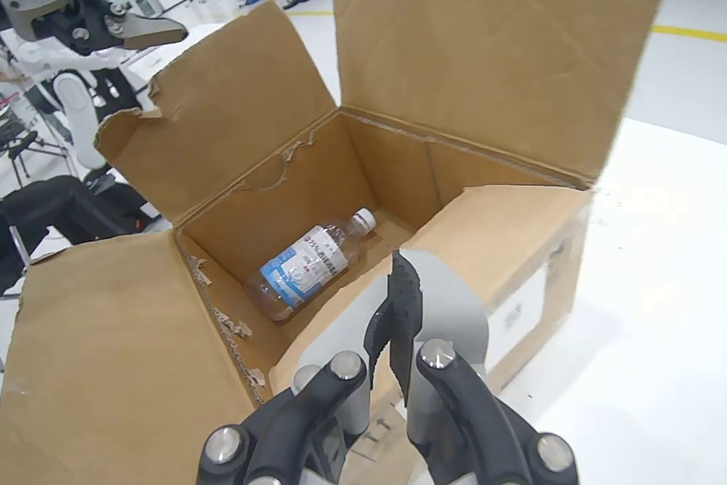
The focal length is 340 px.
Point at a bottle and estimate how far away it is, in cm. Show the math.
Position in the image: (327, 250)
Endpoints: (298, 240), (330, 279)
Size in pixels = sqrt((330 - 298)**2 + (279 - 240)**2) = 50 px
Physical size ~ 6.2 cm
Distance from the camera = focal length * physical size / size in pixels = 340 * 6.2 / 50 = 42.2 cm
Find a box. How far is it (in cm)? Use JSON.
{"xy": [488, 73], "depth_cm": 22.4}
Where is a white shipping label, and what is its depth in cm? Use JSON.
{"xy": [518, 313], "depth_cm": 22.8}
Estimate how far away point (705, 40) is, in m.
1.457
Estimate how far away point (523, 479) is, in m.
0.063
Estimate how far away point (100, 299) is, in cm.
24.3
